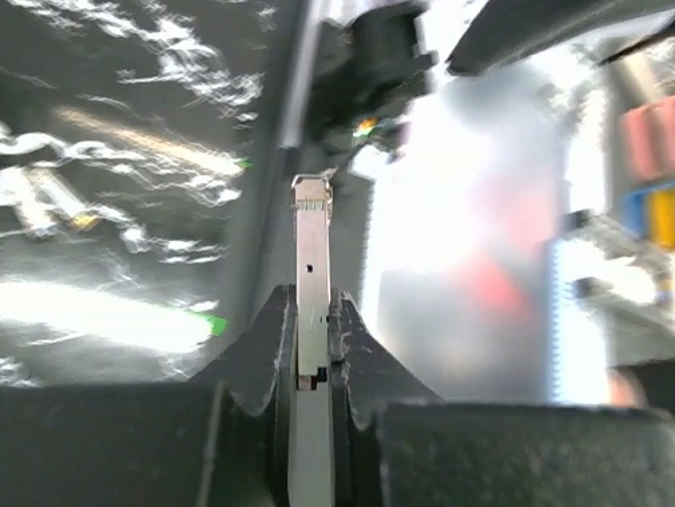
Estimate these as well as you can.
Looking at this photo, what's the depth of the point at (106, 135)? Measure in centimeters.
Around 42.5 cm.
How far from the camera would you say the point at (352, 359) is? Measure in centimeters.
Around 9.6 cm.
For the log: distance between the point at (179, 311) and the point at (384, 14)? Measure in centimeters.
Around 30.9 cm.
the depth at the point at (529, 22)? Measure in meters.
Around 0.159 m.
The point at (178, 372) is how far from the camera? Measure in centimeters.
Around 43.3 cm.
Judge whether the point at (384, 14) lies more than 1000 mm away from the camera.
No.
